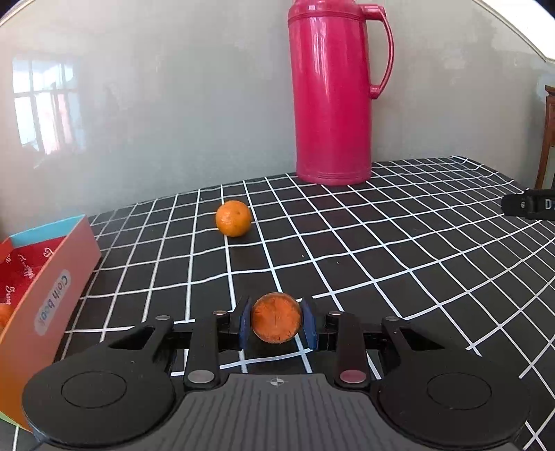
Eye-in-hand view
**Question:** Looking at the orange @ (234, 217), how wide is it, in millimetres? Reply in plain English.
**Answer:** The orange @ (234, 217) measures 38 mm across.

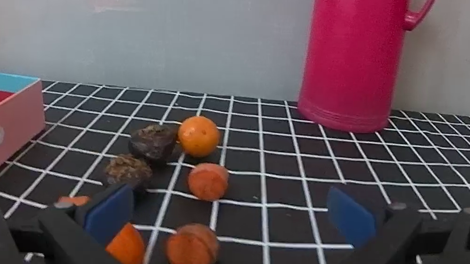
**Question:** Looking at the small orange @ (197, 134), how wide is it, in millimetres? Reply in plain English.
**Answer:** The small orange @ (197, 134) measures 37 mm across.

